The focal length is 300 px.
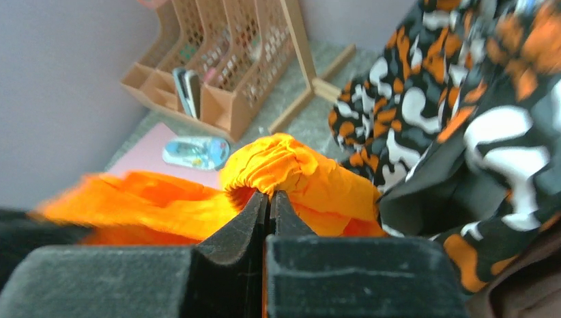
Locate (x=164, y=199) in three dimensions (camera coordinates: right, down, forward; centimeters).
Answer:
(-8.7, 3.0, 22.2)

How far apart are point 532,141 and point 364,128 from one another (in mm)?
419

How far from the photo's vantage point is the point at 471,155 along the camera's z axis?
14.2 centimetres

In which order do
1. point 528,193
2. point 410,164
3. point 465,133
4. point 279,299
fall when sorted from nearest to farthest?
point 279,299
point 528,193
point 465,133
point 410,164

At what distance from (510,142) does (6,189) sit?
800 mm

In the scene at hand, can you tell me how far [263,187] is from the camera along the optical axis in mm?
144

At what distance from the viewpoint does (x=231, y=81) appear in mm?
680

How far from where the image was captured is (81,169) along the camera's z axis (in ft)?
2.298

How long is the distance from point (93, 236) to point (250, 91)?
1.483 feet

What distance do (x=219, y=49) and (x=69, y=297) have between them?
2.491ft

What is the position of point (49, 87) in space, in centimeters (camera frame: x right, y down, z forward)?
(-46.5, -14.3, 59.6)

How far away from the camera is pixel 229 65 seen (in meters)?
0.665

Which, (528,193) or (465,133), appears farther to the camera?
(465,133)

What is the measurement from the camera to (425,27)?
1.177 ft

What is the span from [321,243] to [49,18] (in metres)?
0.740

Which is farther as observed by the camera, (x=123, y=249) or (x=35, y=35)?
(x=35, y=35)

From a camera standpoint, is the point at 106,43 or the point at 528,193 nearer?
the point at 528,193

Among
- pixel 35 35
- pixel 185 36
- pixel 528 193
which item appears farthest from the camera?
pixel 185 36

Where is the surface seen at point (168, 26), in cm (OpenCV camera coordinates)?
(-28.8, -34.1, 76.3)

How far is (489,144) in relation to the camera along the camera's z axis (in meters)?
0.130

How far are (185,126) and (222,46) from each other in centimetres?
21.6

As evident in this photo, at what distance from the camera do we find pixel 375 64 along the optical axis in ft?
1.589

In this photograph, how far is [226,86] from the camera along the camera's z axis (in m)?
0.672
